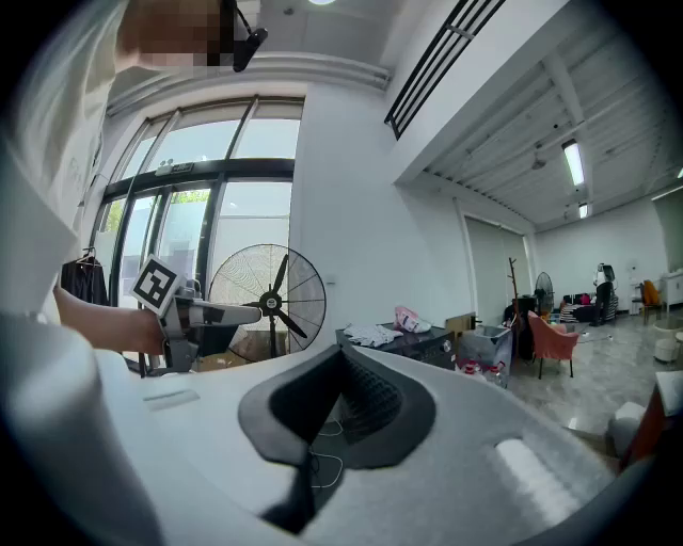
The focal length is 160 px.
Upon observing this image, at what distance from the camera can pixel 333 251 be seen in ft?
4.742

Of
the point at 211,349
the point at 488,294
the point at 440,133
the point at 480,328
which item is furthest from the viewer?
the point at 488,294

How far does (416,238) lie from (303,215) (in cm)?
122.9

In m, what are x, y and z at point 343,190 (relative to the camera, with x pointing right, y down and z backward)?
(0.017, -0.804, -1.563)

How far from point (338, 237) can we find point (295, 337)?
92.9 centimetres

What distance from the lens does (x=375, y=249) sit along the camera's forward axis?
154.9cm

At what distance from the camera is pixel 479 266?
2186mm

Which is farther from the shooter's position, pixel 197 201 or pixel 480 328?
pixel 480 328

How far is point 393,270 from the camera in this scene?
1.564 m

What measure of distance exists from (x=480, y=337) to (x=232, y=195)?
10.412 ft

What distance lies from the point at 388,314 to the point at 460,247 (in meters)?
1.410

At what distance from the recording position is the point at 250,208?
159.0 centimetres

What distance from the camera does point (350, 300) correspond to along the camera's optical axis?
141.7 cm

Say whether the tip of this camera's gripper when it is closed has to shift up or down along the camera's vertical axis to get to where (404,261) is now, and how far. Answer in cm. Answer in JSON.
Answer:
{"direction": "up", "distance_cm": 12.5}

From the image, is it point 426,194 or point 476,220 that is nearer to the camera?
point 426,194

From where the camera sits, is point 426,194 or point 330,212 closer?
point 330,212

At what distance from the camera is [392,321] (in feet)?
4.855

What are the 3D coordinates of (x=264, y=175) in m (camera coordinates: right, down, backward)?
(-0.907, -1.098, -1.644)

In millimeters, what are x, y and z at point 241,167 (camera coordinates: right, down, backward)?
(-1165, -1181, -1537)

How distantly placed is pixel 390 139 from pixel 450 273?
6.620 feet

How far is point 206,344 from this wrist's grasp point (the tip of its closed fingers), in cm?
21.9

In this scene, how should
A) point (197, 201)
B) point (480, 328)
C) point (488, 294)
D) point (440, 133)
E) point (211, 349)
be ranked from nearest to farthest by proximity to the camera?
point (211, 349) → point (440, 133) → point (197, 201) → point (480, 328) → point (488, 294)

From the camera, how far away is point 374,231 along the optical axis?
5.167ft

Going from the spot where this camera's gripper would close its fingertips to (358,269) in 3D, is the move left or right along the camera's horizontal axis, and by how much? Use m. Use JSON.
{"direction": "right", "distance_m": 0.160}

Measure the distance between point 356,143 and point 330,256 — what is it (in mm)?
1517

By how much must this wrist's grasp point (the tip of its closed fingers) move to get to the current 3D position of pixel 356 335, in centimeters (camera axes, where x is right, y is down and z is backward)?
(9.2, 31.2, -73.9)

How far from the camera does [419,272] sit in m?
1.643
